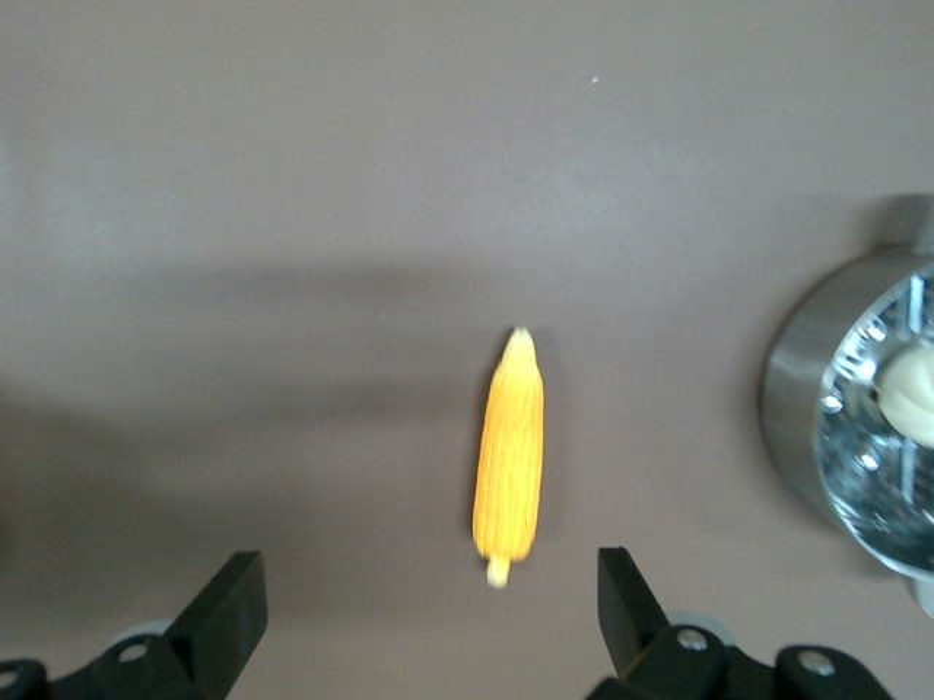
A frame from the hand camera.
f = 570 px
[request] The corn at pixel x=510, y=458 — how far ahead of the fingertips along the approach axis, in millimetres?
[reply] Approximately 248 mm
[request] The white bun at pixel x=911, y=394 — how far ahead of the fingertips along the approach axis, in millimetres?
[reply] Approximately 245 mm
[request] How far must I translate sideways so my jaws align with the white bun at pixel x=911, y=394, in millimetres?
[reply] Right: 337 mm
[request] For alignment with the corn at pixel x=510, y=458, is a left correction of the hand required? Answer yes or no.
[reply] No
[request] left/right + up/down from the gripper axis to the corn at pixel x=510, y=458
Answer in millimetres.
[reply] Right: 42 mm; down: 48 mm
